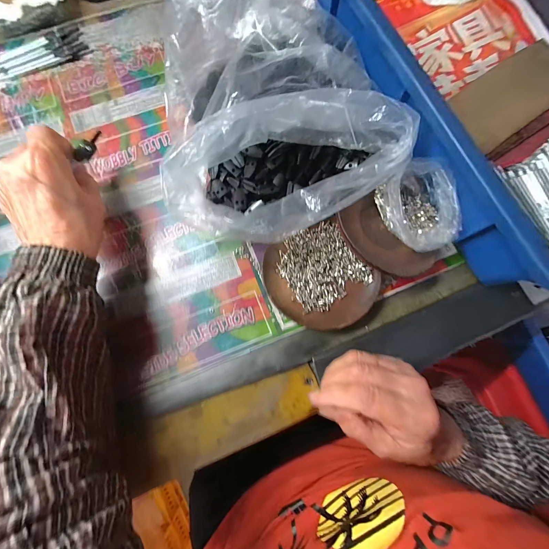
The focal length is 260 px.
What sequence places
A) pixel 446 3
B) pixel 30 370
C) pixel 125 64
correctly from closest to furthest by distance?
pixel 30 370 < pixel 125 64 < pixel 446 3

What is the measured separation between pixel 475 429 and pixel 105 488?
0.313 m

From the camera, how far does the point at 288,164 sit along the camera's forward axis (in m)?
0.285

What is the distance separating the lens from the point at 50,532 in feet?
0.498

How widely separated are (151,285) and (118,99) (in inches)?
9.18

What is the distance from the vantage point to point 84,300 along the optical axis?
0.194 m

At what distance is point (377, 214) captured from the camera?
11.21 inches

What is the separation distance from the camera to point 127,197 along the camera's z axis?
0.292 m

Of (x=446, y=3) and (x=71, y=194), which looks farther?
(x=446, y=3)

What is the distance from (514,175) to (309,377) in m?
0.307

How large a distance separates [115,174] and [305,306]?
258mm

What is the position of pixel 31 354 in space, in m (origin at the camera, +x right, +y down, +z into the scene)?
(-0.158, 0.052, 0.166)

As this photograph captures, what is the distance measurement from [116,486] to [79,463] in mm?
38

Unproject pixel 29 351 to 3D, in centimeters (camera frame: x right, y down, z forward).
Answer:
(-15.9, 5.0, 16.5)

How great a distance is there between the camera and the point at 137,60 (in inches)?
12.94

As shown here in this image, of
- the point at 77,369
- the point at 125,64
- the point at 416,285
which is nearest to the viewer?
the point at 77,369

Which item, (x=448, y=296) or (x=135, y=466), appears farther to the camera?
(x=448, y=296)

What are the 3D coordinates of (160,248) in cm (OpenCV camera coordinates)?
(-12.3, -2.7, 28.1)

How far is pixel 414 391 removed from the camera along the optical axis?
0.192m

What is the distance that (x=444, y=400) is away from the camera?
0.868 m

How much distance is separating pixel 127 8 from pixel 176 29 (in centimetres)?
14.2

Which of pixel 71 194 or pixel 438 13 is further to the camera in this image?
pixel 438 13

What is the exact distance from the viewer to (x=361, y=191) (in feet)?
0.824
